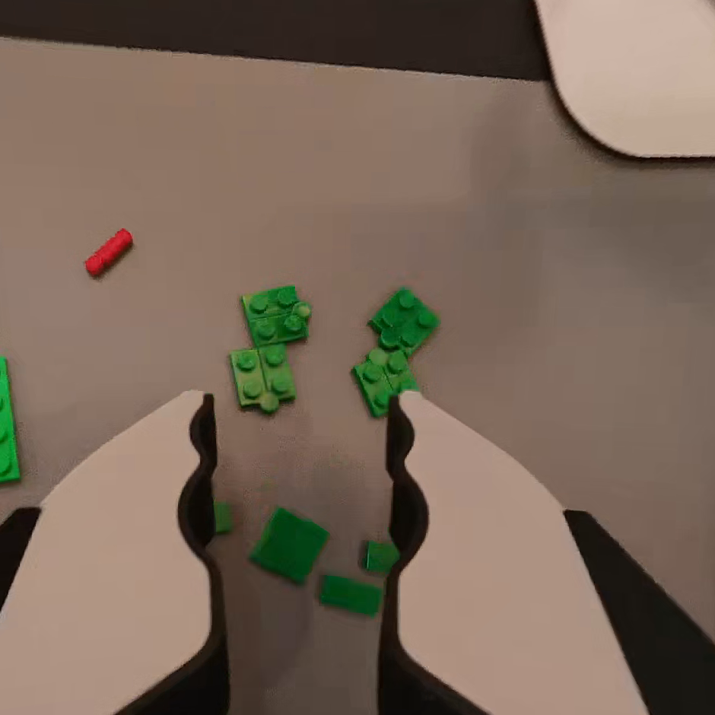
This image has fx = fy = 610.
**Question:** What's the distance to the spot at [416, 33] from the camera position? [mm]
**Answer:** 229 millimetres.

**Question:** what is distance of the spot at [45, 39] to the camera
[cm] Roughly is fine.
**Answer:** 19 centimetres.

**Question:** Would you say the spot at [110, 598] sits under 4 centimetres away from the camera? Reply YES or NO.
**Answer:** NO.

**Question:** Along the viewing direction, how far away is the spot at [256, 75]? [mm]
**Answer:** 205 millimetres.

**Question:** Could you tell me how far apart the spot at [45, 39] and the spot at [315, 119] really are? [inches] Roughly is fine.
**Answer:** 3 inches.

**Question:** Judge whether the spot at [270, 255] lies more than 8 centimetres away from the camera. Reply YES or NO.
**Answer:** YES.

